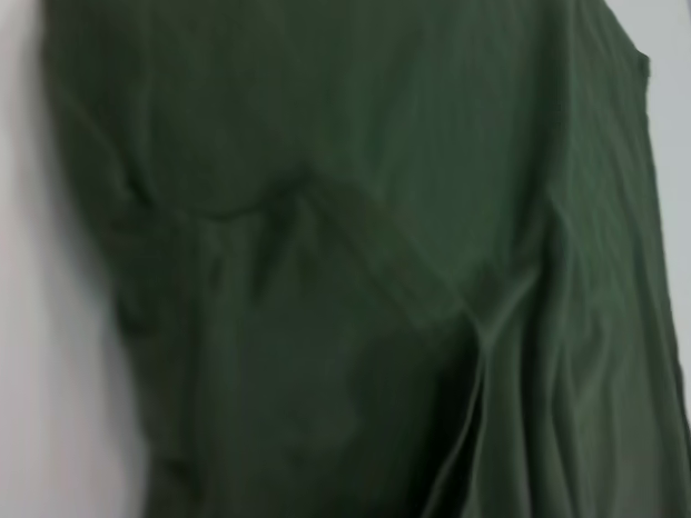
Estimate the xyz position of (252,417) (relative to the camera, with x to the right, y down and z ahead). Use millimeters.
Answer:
(-25, 42, 178)

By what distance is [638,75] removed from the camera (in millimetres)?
594

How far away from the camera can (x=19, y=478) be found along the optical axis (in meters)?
0.138

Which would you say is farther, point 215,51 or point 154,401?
point 215,51

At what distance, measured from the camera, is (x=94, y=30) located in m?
0.176

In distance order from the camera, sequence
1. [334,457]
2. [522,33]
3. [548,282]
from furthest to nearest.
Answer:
[522,33] > [548,282] > [334,457]

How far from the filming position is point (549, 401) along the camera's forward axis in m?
0.292

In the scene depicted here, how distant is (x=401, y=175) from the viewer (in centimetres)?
26.6

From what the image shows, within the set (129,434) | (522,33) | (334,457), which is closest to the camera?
(129,434)

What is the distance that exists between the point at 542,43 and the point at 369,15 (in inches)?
7.11

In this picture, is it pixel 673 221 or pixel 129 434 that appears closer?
pixel 129 434

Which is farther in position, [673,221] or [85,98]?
[673,221]

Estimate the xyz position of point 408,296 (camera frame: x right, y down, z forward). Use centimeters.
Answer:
(2.3, 1.3, 24.5)

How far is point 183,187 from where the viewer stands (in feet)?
0.596

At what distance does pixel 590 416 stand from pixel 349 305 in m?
0.184

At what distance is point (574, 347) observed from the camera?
1.146 feet

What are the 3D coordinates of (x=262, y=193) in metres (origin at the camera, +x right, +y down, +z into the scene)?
(-0.025, -0.020, 0.204)

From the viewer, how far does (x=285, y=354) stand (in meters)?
0.192

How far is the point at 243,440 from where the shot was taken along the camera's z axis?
0.570 feet

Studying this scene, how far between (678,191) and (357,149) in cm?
47.0

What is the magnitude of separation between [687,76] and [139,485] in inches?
31.92

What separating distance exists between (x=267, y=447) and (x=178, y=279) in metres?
0.051
